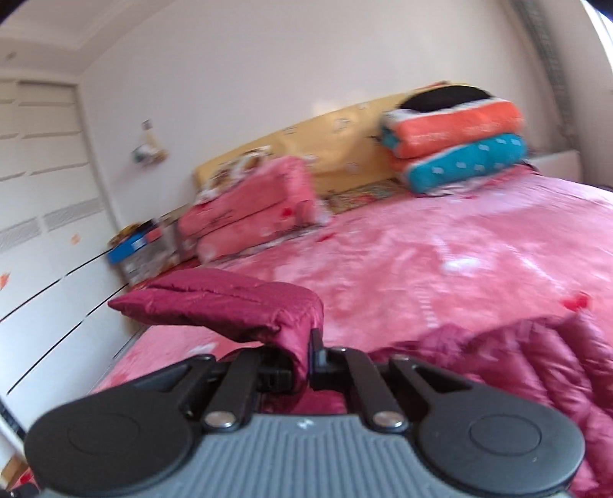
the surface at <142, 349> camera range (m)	0.68
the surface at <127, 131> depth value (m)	1.55
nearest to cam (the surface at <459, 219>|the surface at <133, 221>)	surface at <459, 219>
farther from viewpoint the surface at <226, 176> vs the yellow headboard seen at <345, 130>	yellow headboard seen at <345, 130>
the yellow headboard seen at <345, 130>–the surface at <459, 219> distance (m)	1.00
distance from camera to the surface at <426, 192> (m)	1.12
